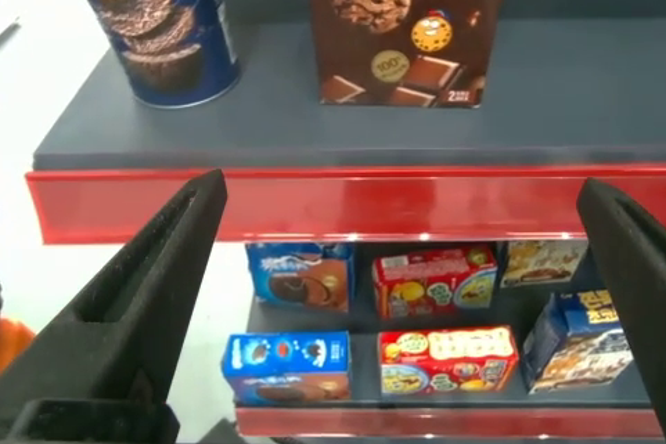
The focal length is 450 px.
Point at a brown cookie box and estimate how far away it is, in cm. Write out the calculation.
Pixel: (400, 31)
Opposite edges: (313, 34), (495, 34)
Size in the image = 495 − 313 = 182 px
Actual size ≈ 8.3 cm
Distance from the camera = focal length × actual size / size in the image = 450 × 8.3 / 182 = 20.5 cm
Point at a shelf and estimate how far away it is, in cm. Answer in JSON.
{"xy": [616, 127], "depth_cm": 22.9}
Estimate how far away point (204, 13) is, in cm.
22.1
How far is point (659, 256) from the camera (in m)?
0.095
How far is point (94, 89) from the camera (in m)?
0.261
